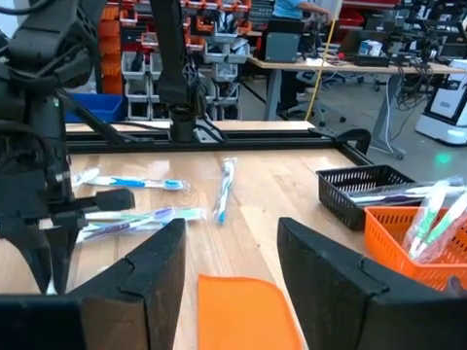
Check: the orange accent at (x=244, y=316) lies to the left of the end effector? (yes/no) No
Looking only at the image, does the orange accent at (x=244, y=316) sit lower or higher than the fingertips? Lower
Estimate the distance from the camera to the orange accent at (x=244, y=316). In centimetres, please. 33.2
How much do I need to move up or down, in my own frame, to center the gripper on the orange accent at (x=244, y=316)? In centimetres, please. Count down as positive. 20.0
